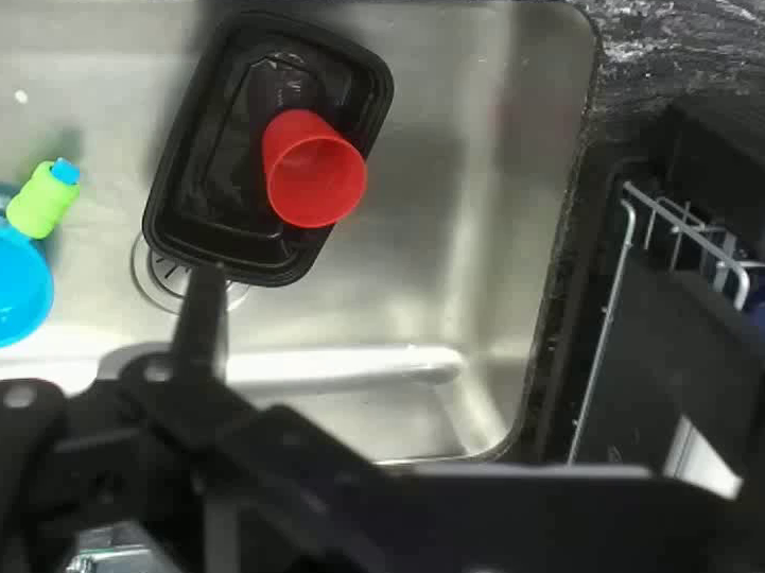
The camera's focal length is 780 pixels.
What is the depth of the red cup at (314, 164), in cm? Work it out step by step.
Physical size: about 9.0 cm
Opposite edges: (314, 113), (314, 227)
Apparent size = 227 - 113 = 114 px
Distance from the camera = focal length * physical size / apparent size = 780 * 9.0 / 114 = 61.6 cm
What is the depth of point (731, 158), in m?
0.437
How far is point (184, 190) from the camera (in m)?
0.657
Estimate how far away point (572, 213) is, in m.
0.574
